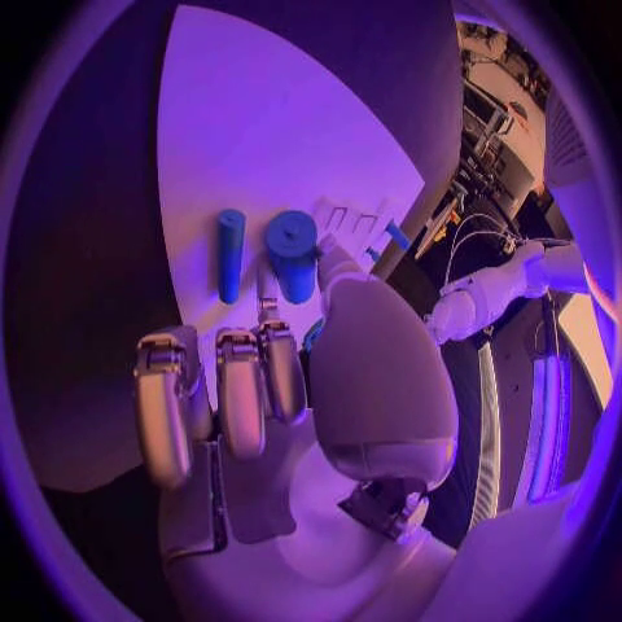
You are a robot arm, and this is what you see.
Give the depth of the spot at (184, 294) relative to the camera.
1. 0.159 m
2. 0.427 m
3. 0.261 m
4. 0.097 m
4
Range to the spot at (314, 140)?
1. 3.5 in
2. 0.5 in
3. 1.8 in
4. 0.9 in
1
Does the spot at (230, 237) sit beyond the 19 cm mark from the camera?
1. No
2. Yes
1
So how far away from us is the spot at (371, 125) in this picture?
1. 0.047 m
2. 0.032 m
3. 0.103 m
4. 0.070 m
3
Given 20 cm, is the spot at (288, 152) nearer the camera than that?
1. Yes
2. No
1
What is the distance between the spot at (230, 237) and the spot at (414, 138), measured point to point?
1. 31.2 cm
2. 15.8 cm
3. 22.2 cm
3
